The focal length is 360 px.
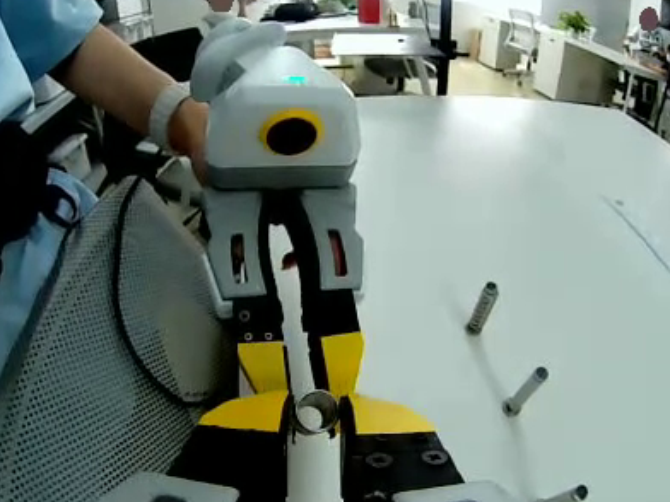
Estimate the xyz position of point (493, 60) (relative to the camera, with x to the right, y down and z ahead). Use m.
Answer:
(2.027, -2.317, 3.770)

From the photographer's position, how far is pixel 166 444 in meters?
0.22

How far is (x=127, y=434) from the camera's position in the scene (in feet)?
0.63

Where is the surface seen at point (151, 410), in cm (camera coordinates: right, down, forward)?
(-12.9, 11.9, 22.0)

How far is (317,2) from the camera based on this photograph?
9.475 ft

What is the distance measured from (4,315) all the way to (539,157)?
739 mm

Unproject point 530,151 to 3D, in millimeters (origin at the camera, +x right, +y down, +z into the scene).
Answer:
(372, -179, 594)

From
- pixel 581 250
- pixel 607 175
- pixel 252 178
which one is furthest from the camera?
pixel 607 175

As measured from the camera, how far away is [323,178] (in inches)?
7.19

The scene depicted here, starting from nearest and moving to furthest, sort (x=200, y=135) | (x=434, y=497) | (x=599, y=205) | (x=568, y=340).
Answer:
1. (x=434, y=497)
2. (x=200, y=135)
3. (x=568, y=340)
4. (x=599, y=205)

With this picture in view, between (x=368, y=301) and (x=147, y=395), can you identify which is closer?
(x=147, y=395)

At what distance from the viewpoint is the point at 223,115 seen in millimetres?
144

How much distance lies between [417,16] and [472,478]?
2935 millimetres

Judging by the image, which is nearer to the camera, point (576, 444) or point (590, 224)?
point (576, 444)

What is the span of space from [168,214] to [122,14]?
3797 mm

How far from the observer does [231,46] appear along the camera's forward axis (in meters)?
0.14

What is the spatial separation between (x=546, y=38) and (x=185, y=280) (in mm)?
4089

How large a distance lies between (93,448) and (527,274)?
1.403ft

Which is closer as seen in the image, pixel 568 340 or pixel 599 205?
pixel 568 340

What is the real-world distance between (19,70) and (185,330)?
0.24 metres

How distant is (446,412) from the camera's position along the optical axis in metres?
0.26

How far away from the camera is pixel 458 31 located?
3918 millimetres

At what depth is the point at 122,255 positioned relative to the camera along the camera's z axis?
24.6cm
